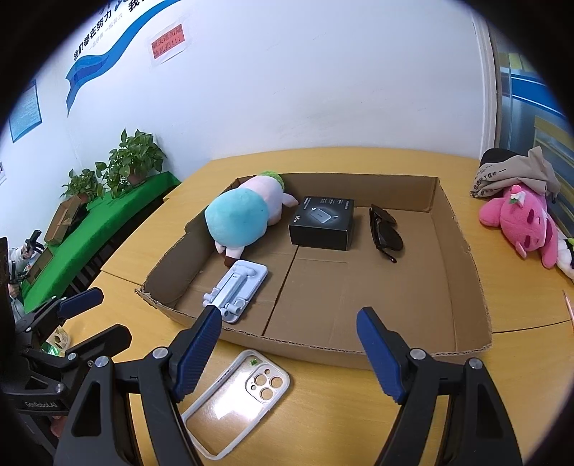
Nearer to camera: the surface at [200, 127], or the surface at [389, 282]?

The surface at [389, 282]

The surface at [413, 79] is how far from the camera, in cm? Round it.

55 cm

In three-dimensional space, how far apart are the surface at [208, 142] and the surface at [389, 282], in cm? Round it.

104 cm

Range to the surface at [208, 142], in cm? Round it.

96 cm

